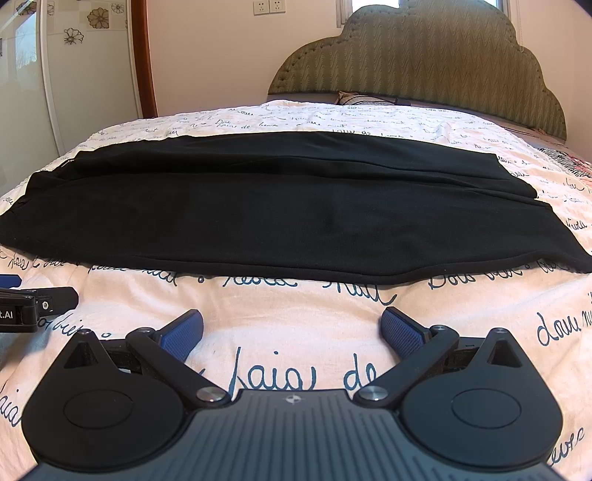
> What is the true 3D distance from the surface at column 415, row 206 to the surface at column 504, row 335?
0.156 meters
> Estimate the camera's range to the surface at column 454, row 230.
0.186 meters
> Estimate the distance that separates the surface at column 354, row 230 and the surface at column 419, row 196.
0.086 meters
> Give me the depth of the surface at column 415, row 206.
0.213 meters
